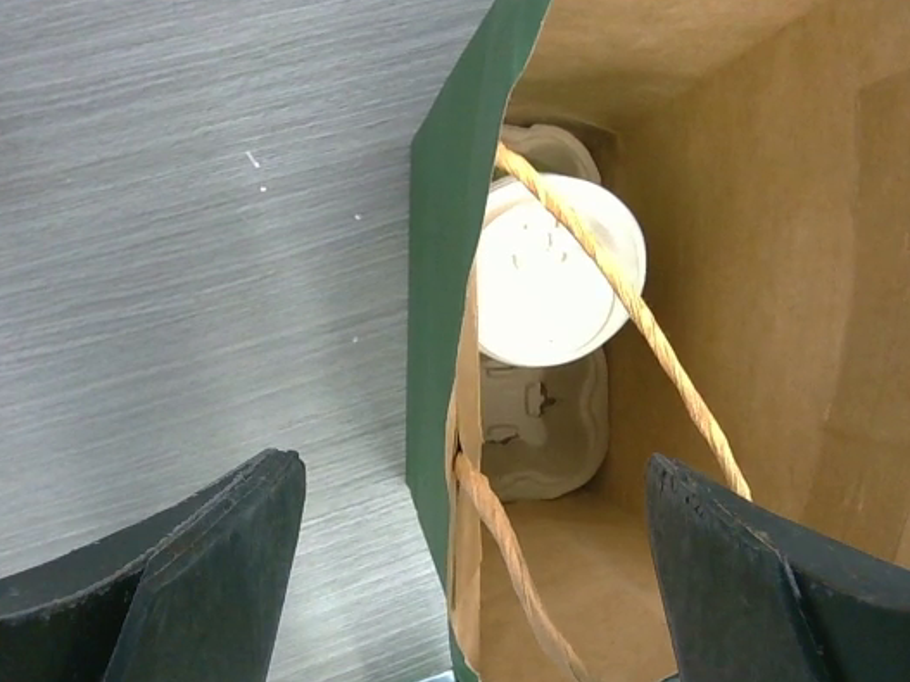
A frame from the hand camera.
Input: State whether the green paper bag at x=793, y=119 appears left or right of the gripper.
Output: right
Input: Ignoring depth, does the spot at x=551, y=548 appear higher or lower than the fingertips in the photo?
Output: lower
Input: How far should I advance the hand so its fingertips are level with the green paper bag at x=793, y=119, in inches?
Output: about 5.4 in
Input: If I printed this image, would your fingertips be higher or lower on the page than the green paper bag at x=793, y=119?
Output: lower
